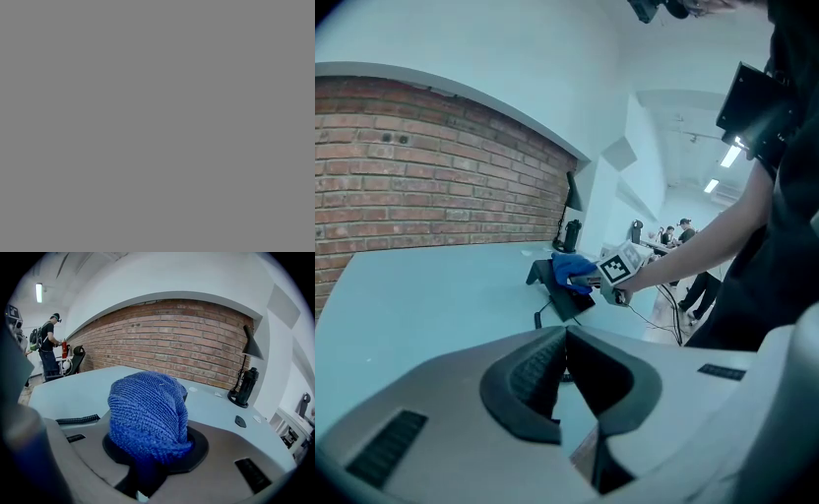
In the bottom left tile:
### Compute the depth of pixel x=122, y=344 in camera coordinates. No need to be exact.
76 centimeters

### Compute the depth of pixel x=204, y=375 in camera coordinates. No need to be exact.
54 centimeters

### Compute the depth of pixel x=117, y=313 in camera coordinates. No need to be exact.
70 centimeters

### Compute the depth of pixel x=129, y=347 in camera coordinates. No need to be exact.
73 centimeters

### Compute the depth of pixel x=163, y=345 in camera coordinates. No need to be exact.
61 centimeters

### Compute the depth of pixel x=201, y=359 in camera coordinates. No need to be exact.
53 centimeters

